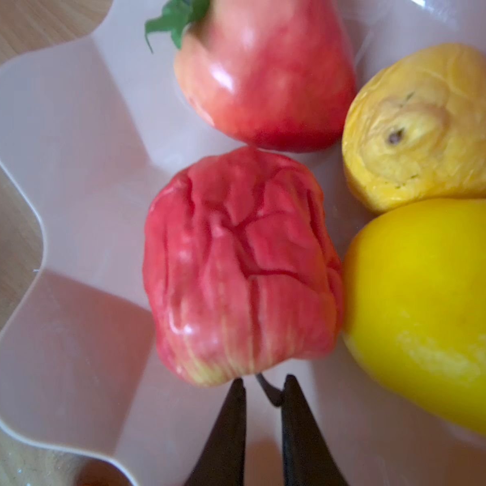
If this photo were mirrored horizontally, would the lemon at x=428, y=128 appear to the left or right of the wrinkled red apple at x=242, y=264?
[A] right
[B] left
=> [B] left
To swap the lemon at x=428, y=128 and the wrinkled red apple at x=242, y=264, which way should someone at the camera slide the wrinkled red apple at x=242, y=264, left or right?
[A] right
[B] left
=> [A] right
